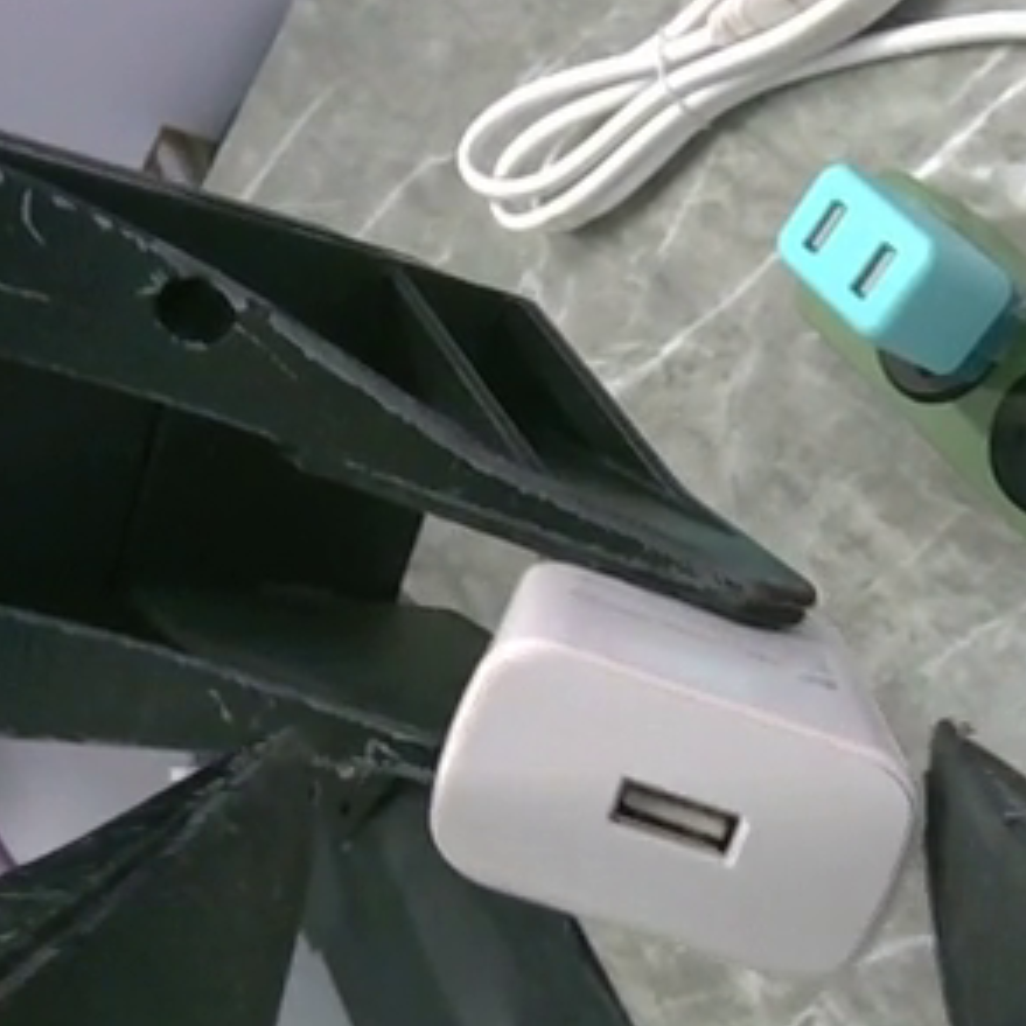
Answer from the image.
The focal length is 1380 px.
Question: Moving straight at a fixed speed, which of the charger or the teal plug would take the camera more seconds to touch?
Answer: the teal plug

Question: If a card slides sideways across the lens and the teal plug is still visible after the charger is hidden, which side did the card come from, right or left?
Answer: left

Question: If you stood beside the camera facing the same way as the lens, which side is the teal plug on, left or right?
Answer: right

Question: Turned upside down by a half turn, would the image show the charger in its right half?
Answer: no

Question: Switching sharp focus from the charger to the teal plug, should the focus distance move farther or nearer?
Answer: farther

